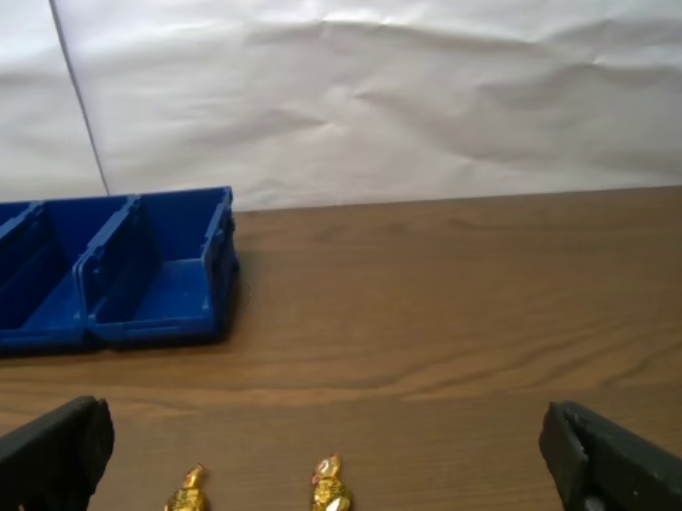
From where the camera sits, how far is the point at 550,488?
261mm

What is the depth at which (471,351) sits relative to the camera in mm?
364

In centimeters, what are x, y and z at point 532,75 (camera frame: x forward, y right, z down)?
(53.8, 21.9, -20.6)

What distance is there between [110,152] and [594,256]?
0.566m

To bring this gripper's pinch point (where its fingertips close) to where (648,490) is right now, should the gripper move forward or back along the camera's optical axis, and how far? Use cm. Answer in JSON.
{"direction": "back", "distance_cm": 3.0}

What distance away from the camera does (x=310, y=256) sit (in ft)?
1.669

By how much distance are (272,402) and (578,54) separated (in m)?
0.501

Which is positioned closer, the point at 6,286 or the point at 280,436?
the point at 280,436

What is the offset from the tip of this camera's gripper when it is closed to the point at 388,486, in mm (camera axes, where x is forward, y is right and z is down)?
(167, 29, 101)

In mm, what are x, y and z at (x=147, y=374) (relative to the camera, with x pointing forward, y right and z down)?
(354, -150, 92)

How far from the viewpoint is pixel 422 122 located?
562 mm

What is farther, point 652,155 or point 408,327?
point 652,155

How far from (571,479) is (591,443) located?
0.012 m

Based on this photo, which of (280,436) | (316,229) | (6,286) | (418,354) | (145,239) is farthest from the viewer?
(316,229)

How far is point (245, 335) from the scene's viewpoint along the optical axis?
1.281 ft

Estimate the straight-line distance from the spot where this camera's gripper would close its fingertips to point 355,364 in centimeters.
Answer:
26.2

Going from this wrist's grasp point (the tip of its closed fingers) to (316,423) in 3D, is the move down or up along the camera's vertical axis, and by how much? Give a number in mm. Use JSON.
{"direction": "down", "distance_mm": 80}

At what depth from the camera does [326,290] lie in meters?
0.448

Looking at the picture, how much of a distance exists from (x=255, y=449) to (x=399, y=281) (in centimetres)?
22.1

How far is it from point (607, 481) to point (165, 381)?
0.325 meters

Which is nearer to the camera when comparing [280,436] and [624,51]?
[280,436]

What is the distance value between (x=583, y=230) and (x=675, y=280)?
0.117 m

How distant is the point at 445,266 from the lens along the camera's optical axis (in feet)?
1.573

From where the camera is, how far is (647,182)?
62.0cm

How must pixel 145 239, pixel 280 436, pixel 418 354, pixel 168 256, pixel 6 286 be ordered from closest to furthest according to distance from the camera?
1. pixel 280 436
2. pixel 418 354
3. pixel 6 286
4. pixel 145 239
5. pixel 168 256

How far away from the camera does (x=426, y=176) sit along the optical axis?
0.600m

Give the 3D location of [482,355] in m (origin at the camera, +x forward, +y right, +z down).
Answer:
(0.359, 0.109, 0.077)
